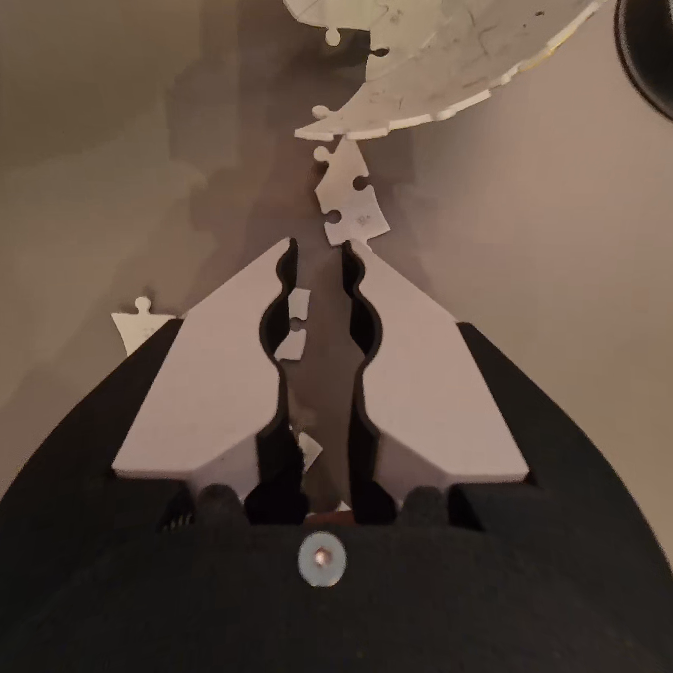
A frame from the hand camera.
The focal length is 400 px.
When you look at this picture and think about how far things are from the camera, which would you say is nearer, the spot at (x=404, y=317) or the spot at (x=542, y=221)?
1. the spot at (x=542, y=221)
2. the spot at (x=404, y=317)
2
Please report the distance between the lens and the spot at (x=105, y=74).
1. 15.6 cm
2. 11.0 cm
1
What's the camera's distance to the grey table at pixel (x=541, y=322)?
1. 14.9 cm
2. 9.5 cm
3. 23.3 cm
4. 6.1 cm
1
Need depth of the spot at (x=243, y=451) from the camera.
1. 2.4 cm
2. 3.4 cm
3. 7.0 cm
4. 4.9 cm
3
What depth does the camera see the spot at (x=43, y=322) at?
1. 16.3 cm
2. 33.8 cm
1
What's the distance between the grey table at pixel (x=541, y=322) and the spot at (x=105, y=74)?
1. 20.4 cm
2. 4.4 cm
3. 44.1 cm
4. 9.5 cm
1
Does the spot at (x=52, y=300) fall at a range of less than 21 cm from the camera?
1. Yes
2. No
1
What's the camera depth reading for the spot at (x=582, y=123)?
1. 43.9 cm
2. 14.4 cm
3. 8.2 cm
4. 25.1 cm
2
